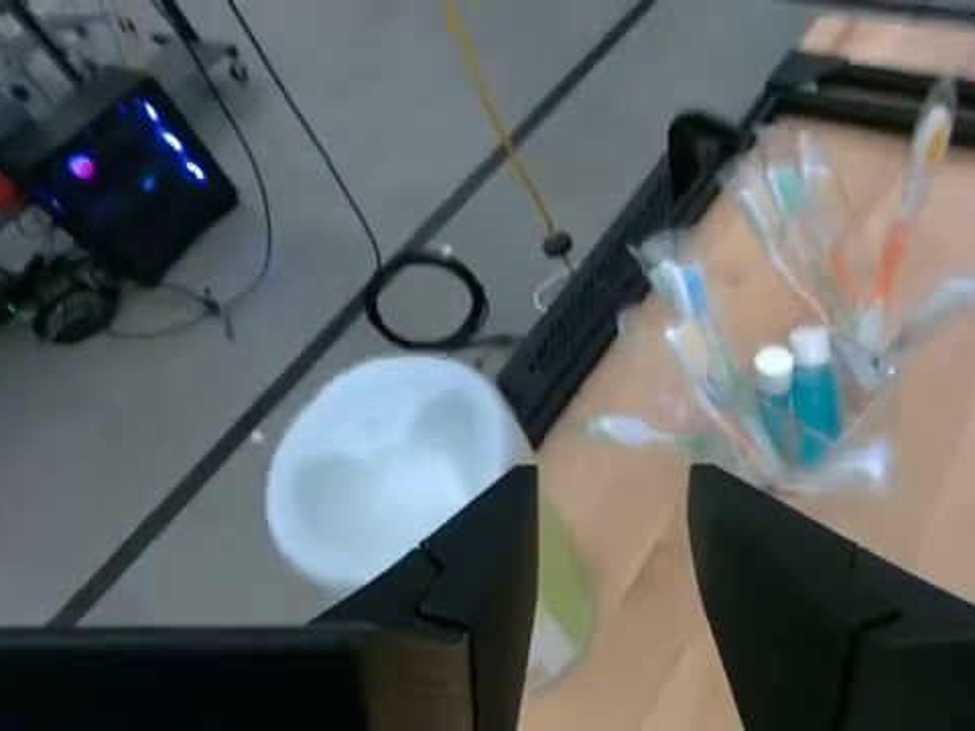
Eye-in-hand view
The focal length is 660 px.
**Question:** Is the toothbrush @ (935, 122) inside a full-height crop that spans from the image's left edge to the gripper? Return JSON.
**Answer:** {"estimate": "no"}

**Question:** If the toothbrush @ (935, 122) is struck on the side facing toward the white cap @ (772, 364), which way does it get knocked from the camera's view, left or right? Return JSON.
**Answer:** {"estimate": "right"}

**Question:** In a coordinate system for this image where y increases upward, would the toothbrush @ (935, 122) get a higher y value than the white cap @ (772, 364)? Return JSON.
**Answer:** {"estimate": "yes"}

